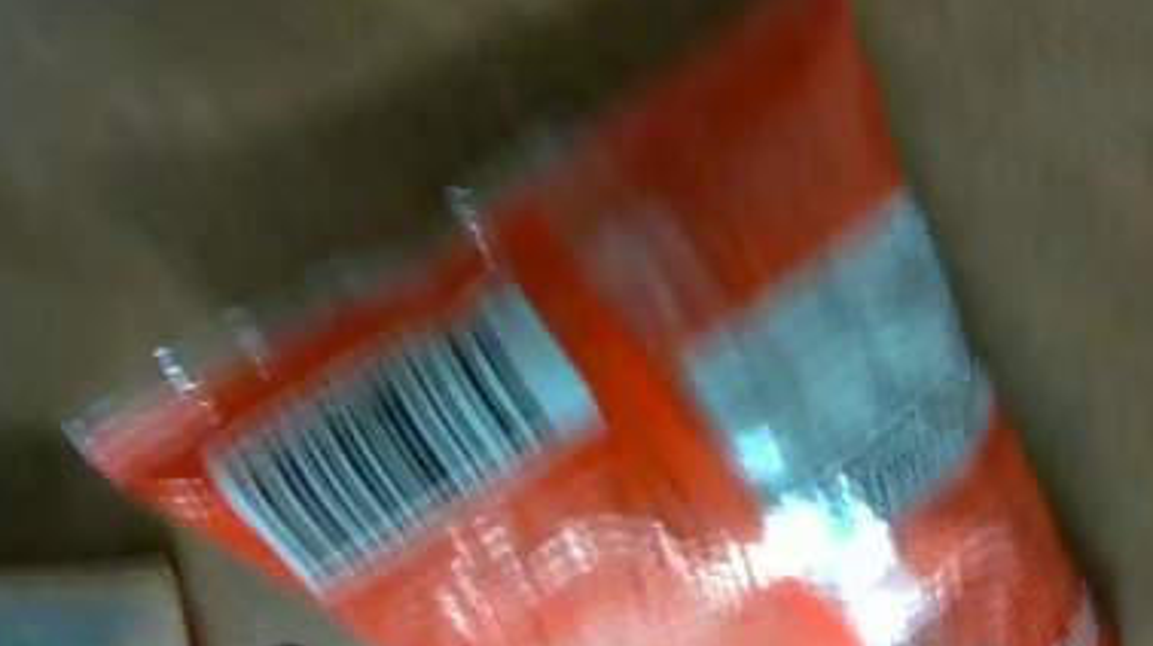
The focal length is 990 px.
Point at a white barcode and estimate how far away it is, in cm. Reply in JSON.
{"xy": [425, 425], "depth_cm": 12.1}
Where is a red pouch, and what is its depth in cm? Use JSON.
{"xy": [623, 461], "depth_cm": 12.6}
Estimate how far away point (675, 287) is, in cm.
12.2
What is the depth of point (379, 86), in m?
0.137
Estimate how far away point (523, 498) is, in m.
0.125
